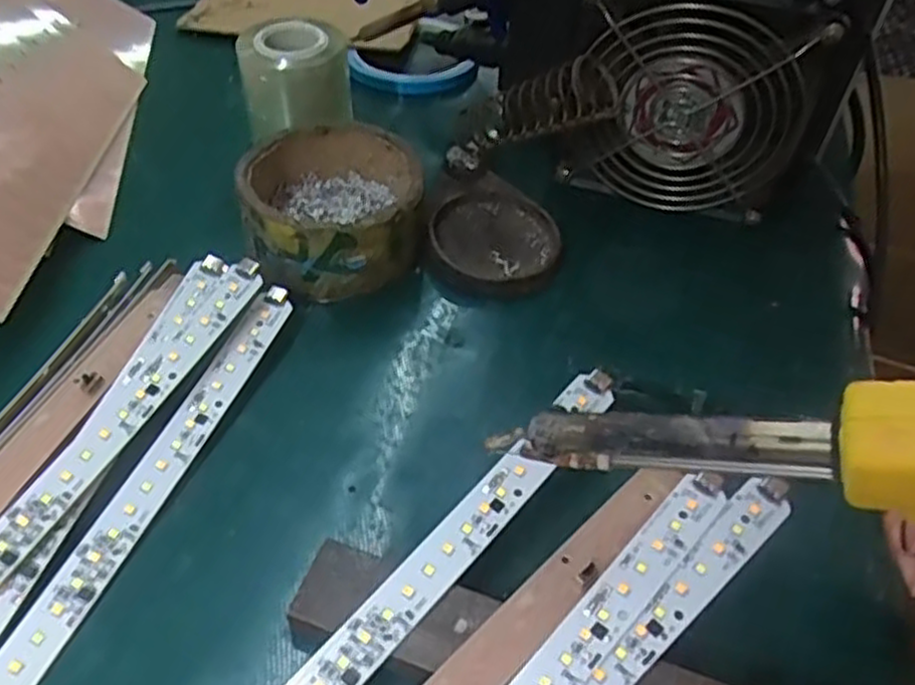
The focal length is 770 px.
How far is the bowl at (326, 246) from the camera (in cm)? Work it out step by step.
Opposite edges: (236, 191), (424, 191)
Physical size ≈ 9.2 cm
Apparent size = 424 - 236 = 188 px
Depth = focal length × physical size / apparent size = 770 × 9.2 / 188 = 37.7 cm
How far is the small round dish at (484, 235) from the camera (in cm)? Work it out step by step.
Opposite edges: (425, 240), (562, 240)
Physical size ≈ 6.9 cm
Apparent size = 562 - 425 = 137 px
Depth = focal length × physical size / apparent size = 770 × 6.9 / 137 = 38.8 cm
